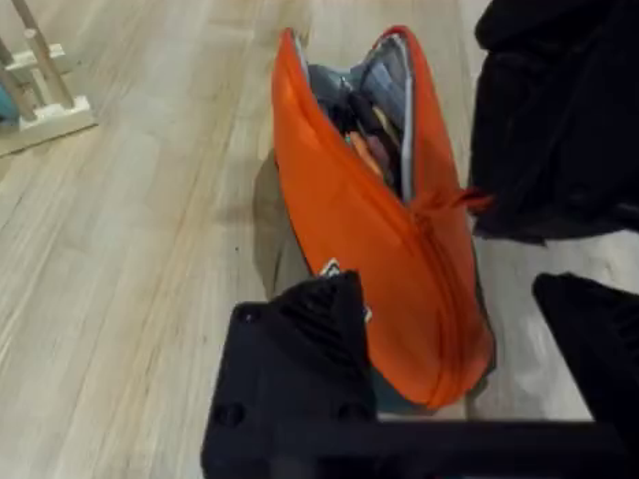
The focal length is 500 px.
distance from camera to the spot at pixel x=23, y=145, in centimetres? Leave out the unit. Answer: 34.8
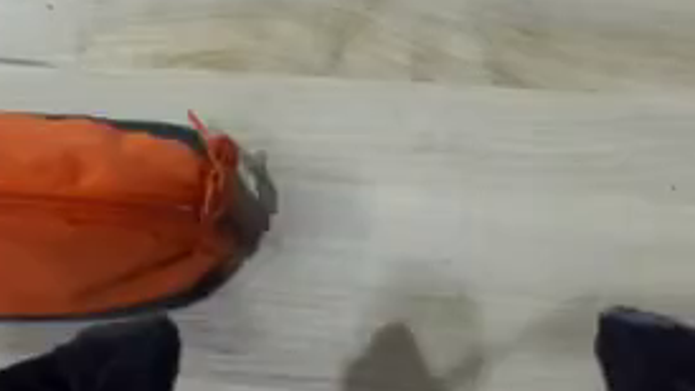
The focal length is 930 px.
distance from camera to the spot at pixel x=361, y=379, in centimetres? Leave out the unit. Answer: 38.5
